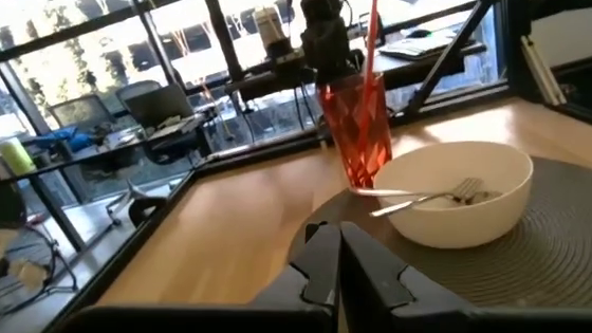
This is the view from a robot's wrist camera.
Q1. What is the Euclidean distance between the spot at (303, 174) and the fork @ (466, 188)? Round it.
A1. 1 ft.

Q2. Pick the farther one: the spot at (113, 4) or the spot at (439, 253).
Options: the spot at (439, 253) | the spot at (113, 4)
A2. the spot at (113, 4)

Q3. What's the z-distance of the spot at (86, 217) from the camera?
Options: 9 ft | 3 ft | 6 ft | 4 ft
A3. 9 ft

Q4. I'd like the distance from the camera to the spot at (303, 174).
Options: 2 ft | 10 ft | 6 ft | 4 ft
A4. 2 ft

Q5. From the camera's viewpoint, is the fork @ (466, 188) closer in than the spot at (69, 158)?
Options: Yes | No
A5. Yes

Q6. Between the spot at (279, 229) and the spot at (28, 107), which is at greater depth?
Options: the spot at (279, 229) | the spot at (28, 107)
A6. the spot at (28, 107)

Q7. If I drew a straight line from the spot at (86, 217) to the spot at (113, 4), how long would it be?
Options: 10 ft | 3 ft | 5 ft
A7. 5 ft

